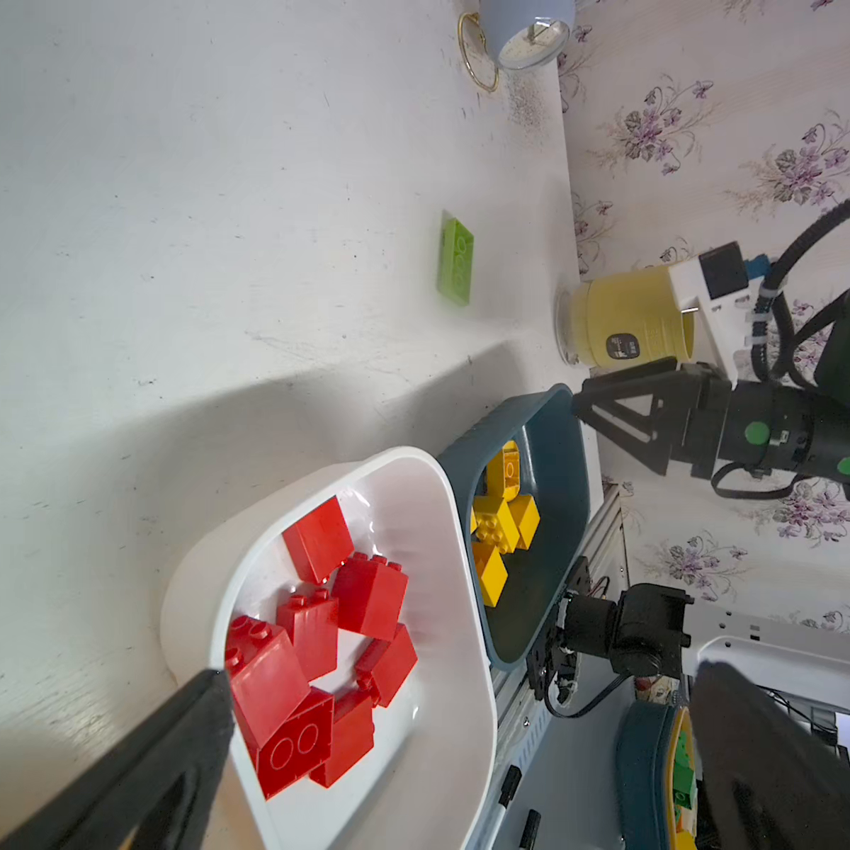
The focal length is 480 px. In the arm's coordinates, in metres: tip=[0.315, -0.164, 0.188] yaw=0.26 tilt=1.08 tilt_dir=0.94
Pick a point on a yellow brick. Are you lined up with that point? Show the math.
Yellow brick: pixel (521, 508)
Where the gripper would land if lowered vertically: (95, 586)
Offset right in the picture ~ 0.342 m
Offset up in the picture ~ 0.015 m
Picture right, in the arm's axes = (cos(yaw), sin(yaw)) = (cos(0.26), sin(0.26)) = (0.966, 0.257)
Picture up, in the arm's axes = (-sin(yaw), cos(yaw)) = (-0.257, 0.966)
Move = offset right * picture right + offset up * picture up = 0.342 * (0.966, 0.257) + 0.015 * (-0.257, 0.966) = (0.327, 0.102) m
Goal = tip + move = (0.315, -0.164) + (0.327, 0.102) = (0.642, -0.062) m
Length of the move = sqrt(0.327**2 + 0.102**2) = 0.343 m
Lined up (within 0.02 m)? 0.343 >= 0.02, so no
